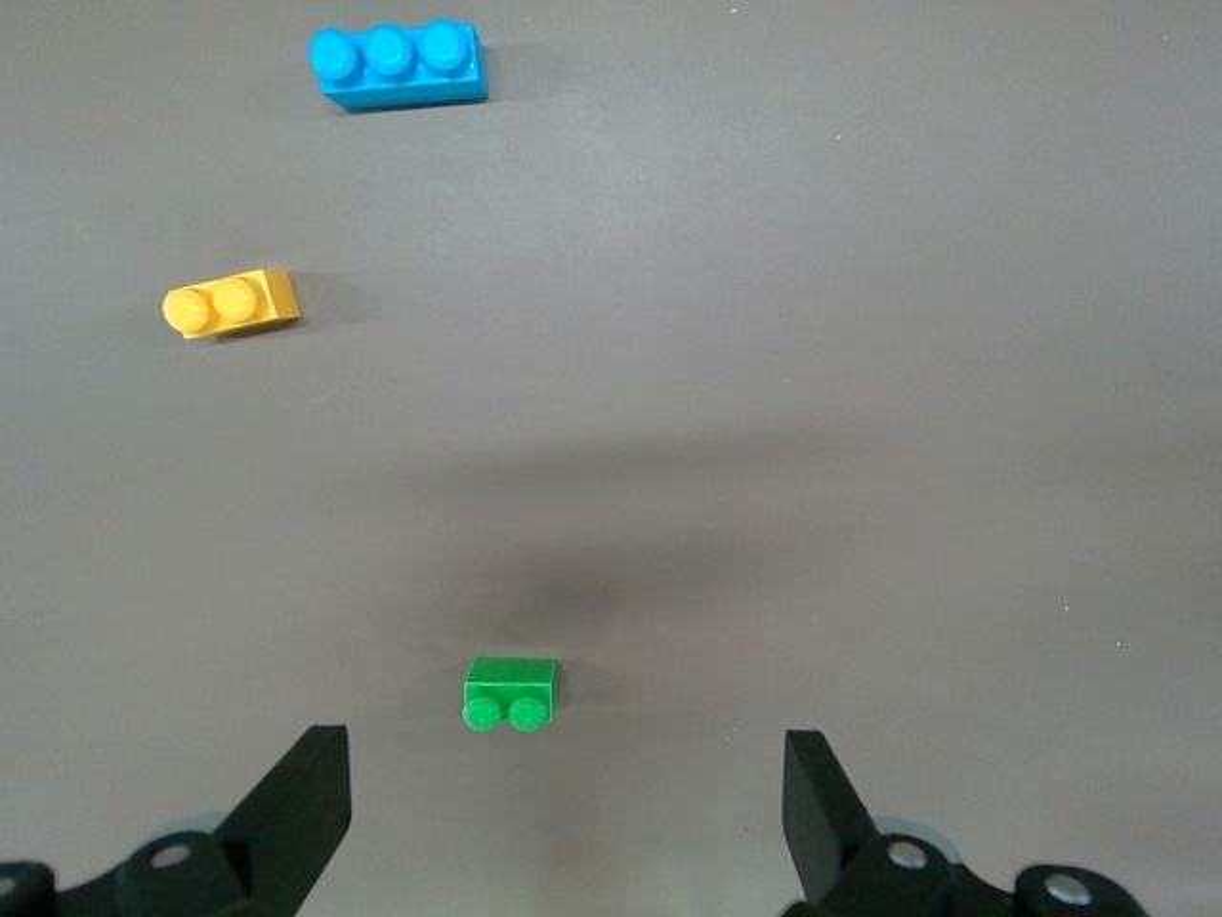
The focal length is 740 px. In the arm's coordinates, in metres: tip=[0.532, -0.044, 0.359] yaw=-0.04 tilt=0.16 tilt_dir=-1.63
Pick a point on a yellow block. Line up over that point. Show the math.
Yellow block: pixel (256, 297)
Where the gripper would land: (603, 422)
Gap right in the picture ≈ -0.214 m
Gap up in the picture ≈ 0.094 m
Picture right, in the arm's axes = (cos(yaw), sin(yaw)) = (cos(-0.04), sin(-0.04)) = (0.999, -0.040)
Picture up, in the arm's axes = (-sin(yaw), cos(yaw)) = (0.040, 0.999)
Move = gap right * picture right + gap up * picture up = -0.214 * (0.999, -0.040) + 0.094 * (0.040, 0.999) = (-0.210, 0.102) m
New position = tip + move = (0.532, -0.044) + (-0.210, 0.102) = (0.322, 0.058) m
Length of the move = sqrt((-0.210)^2 + 0.102^2) = 0.233 m
Already lined up (within 0.02 m)? 0.233 >= 0.02, so no
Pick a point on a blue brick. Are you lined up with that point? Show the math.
Blue brick: pixel (388, 65)
Where the gripper would land: (603, 422)
Gap right in the picture ≈ -0.118 m
Gap up in the picture ≈ 0.220 m
Picture right, in the arm's axes = (cos(yaw), sin(yaw)) = (cos(-0.04), sin(-0.04)) = (0.999, -0.040)
Picture up, in the arm's axes = (-sin(yaw), cos(yaw)) = (0.040, 0.999)
Move = gap right * picture right + gap up * picture up = -0.118 * (0.999, -0.040) + 0.220 * (0.040, 0.999) = (-0.109, 0.225) m
New position = tip + move = (0.532, -0.044) + (-0.109, 0.225) = (0.423, 0.181) m
Length of the move = sqrt((-0.109)^2 + 0.225^2) = 0.250 m
Lined up (within 0.02 m)? 0.250 >= 0.02, so no
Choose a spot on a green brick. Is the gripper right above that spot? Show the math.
Green brick: pixel (503, 688)
Where the gripper would land: (603, 422)
Gap right in the picture ≈ -0.077 m
Gap up in the picture ≈ -0.186 m
Picture right, in the arm's axes = (cos(yaw), sin(yaw)) = (cos(-0.04), sin(-0.04)) = (0.999, -0.040)
Picture up, in the arm's axes = (-sin(yaw), cos(yaw)) = (0.040, 0.999)
Move = gap right * picture right + gap up * picture up = -0.077 * (0.999, -0.040) + (-0.186) * (0.040, 0.999) = (-0.084, -0.183) m
New position = tip + move = (0.532, -0.044) + (-0.084, -0.183) = (0.448, -0.227) m
Length of the move = sqrt((-0.084)^2 + (-0.183)^2) = 0.201 m
Lined up (within 0.02 m)? 0.201 >= 0.02, so no
